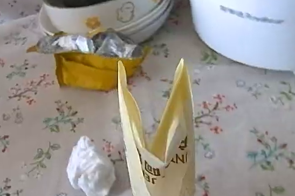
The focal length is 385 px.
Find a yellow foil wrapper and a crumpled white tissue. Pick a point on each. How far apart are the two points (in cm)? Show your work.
Yellow foil wrapper: at (93, 61), depth ≈ 42.5 cm
Crumpled white tissue: at (88, 171), depth ≈ 32.8 cm
Offset in the image plane ≈ 11.5 cm
Depth offset = 42.5 − 32.8 = 9.7 cm
Straight-line distance = √(offset in the image plane² + depth offset²) = √(11.5² + 9.7²) = 15.0 cm
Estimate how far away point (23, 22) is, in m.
0.592
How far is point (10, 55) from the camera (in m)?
0.526
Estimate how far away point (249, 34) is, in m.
0.401
